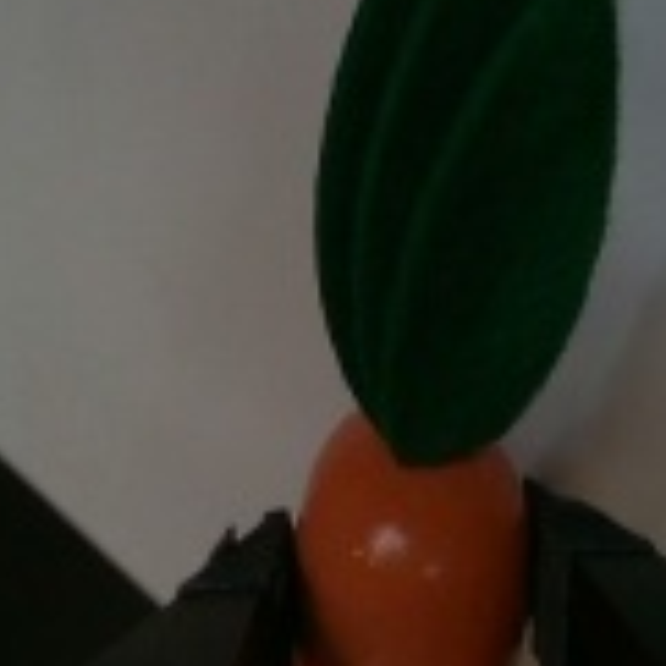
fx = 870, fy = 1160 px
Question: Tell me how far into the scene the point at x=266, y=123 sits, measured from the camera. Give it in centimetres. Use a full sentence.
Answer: The distance from the camera to the point at x=266, y=123 is 19.8 cm.

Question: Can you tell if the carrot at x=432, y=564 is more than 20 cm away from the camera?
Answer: No

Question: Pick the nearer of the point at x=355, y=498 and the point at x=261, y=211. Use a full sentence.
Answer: For the point at x=355, y=498 versus the point at x=261, y=211, closer to the camera is the point at x=355, y=498.

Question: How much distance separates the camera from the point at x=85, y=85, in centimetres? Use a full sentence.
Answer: The picture puts the point at x=85, y=85 at a depth of 21.5 cm.

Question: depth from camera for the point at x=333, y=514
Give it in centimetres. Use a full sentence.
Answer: By my estimate, the point at x=333, y=514 is 12.0 cm from the camera.

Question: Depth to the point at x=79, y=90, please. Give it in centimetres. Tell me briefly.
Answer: The point at x=79, y=90 sits 21.6 cm from the camera.

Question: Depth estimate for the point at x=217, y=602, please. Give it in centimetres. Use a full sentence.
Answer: From the viewpoint of this photo, the point at x=217, y=602 is 10.7 cm away.

